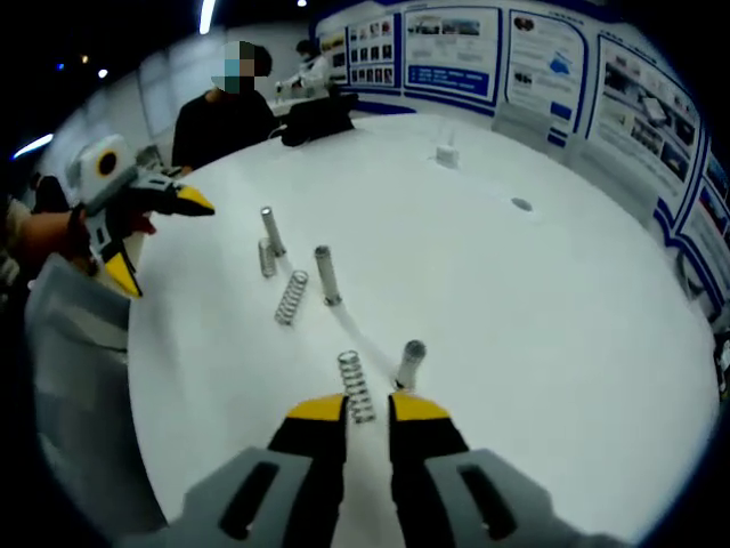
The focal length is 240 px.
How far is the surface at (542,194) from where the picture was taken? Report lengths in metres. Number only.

0.368

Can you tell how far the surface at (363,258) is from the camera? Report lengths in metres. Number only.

0.244

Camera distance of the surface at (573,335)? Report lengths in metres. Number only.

0.172

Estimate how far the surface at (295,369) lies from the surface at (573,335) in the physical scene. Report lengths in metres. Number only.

0.260

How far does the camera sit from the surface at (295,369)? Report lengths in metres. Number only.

0.167

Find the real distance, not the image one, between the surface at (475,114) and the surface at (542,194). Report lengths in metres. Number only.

1.987

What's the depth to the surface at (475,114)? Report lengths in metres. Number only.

1.667

